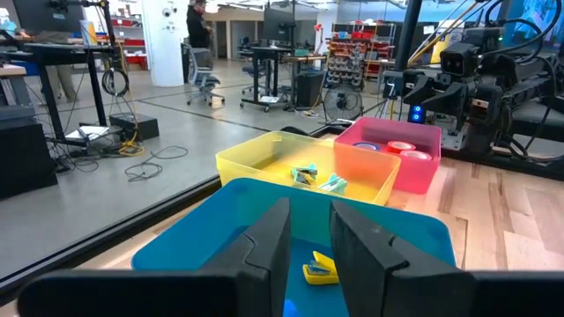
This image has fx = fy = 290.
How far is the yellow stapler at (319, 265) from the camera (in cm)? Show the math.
True span ≈ 3.6 cm
Opposite edges: (318, 251), (321, 285)
Span in pixels = sqrt((321 - 318)^2 + (285 - 251)^2) = 34 px
Depth = focal length * true span / span in pixels = 290 * 3.6 / 34 = 30.7 cm
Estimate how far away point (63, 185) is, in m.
2.452
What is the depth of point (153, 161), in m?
2.953
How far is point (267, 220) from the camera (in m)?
0.085
